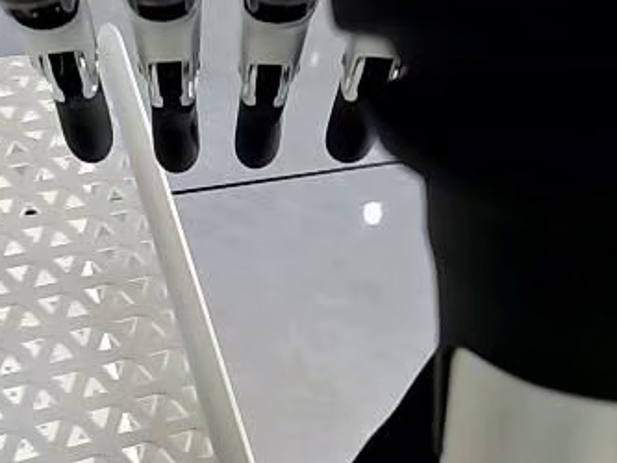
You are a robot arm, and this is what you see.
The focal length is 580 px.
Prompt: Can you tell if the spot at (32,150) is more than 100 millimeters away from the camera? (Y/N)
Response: Y

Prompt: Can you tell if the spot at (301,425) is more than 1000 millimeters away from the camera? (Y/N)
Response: N

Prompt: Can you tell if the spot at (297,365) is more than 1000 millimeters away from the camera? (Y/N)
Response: N

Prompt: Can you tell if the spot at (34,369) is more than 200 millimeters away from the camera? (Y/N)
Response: N

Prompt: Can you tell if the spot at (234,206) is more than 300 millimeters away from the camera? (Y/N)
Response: Y

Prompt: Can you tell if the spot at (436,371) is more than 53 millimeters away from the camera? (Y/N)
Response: Y

